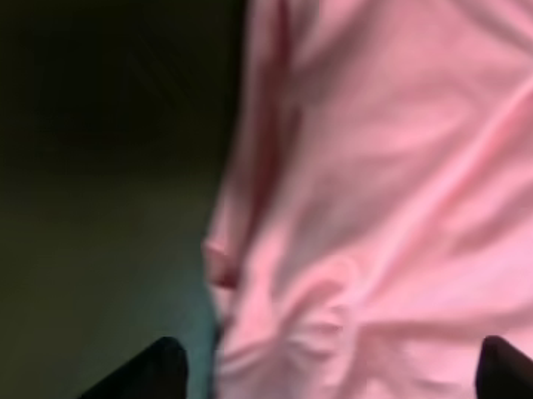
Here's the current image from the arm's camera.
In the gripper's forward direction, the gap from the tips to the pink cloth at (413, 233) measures 8.9 cm.
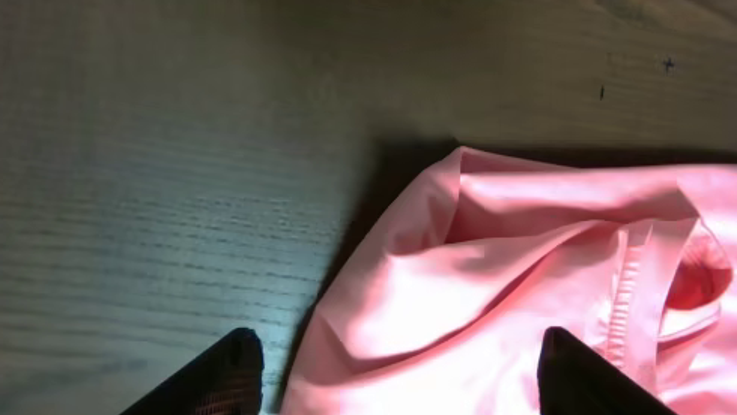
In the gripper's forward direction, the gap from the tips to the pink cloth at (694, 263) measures 11.7 cm.
